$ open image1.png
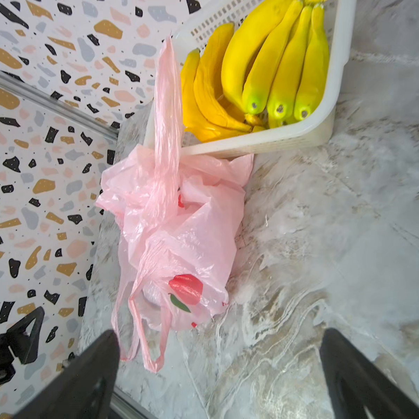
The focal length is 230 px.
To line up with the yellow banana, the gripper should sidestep right.
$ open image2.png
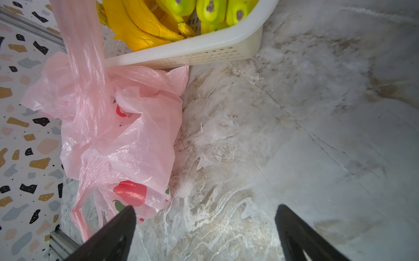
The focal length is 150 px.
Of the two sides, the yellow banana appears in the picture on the left.
